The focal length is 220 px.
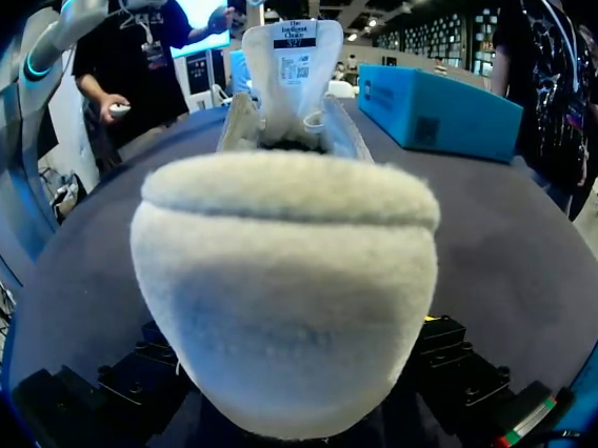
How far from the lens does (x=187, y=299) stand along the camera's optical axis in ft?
0.139

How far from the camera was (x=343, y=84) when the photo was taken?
4.439 ft

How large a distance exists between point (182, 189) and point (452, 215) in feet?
0.802

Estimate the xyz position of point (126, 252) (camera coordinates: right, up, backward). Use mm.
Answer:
(-181, -30, -180)

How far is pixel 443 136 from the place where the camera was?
30.4cm

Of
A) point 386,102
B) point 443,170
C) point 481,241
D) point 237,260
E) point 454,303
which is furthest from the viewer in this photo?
point 386,102

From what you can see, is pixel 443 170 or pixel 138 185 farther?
pixel 138 185

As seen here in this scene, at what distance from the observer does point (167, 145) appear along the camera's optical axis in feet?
1.471

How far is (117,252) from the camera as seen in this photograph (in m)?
0.180

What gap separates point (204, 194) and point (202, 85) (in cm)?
500.9

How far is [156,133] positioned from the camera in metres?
0.606

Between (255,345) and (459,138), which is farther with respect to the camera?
(459,138)

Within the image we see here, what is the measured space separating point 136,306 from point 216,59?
198.11 inches

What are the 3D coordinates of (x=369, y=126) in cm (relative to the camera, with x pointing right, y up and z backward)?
(15.1, 21.3, -43.3)

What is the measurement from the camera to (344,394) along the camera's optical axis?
0.049 m

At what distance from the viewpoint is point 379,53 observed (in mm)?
4356

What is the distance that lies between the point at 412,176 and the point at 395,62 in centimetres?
652.7

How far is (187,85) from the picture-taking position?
3.581m

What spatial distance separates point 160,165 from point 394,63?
6593 mm

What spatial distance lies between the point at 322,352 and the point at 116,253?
24.5 cm

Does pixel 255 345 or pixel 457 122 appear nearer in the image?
pixel 255 345

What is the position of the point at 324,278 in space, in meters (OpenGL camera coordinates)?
(0.005, -0.011, -0.042)

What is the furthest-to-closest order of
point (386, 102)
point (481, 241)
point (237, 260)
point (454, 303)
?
point (386, 102) → point (481, 241) → point (454, 303) → point (237, 260)
